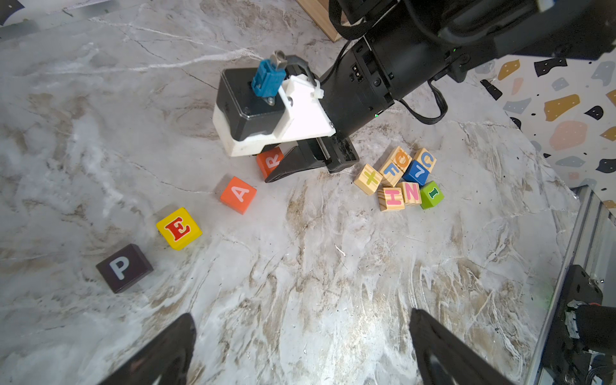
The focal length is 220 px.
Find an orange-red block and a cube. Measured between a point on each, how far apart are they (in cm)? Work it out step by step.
Orange-red block: at (268, 159), depth ≈ 25.9 cm
Cube: at (178, 227), depth ≈ 20.8 cm
Difference in the image plane ≈ 10.5 cm
Depth difference = 25.9 − 20.8 = 5.1 cm
Total distance = √(difference in the image plane² + depth difference²) = √(10.5² + 5.1²) = 11.7 cm
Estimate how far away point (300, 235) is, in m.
0.26
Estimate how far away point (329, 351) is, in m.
0.24
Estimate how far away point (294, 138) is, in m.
0.16
